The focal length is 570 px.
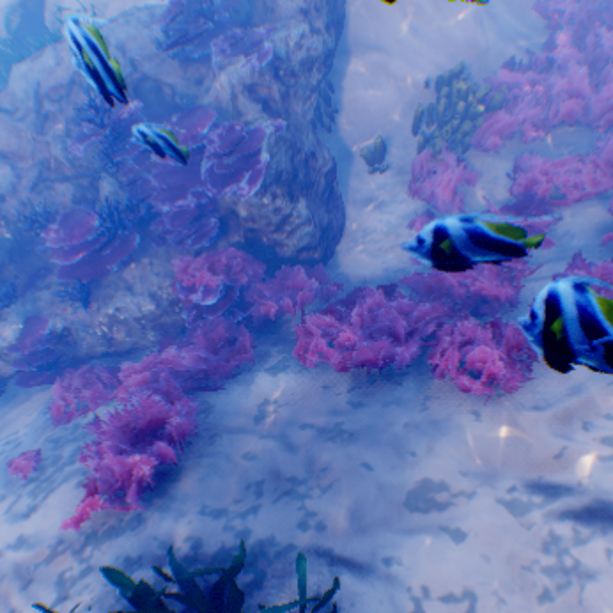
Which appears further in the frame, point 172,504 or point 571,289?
point 172,504

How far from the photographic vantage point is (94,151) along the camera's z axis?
1017 centimetres

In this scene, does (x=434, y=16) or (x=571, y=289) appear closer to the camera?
(x=571, y=289)

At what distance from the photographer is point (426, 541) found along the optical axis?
4711mm

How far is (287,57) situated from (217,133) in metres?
1.90

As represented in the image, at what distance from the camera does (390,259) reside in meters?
8.75

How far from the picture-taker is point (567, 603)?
13.6ft

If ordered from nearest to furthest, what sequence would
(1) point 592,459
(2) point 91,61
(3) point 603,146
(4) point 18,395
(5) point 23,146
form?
(2) point 91,61 < (1) point 592,459 < (3) point 603,146 < (4) point 18,395 < (5) point 23,146

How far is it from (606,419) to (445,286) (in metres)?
2.78

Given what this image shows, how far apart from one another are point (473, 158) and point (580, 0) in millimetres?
4646

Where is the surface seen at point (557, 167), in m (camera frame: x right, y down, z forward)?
(3.64, -1.95, 8.49)

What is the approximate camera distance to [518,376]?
5.61m

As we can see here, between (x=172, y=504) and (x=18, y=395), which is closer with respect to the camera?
(x=172, y=504)

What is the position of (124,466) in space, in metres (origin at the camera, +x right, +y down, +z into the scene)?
(-1.79, 1.61, 5.47)

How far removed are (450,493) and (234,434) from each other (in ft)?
7.93

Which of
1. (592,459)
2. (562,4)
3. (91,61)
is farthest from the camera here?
(562,4)

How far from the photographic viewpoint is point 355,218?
391 inches

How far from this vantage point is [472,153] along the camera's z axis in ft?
33.3

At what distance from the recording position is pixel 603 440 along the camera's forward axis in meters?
5.04

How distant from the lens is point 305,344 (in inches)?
273

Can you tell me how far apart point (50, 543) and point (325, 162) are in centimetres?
659

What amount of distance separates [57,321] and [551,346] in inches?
320

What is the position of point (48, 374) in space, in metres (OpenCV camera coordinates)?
(-4.13, 1.15, 9.11)
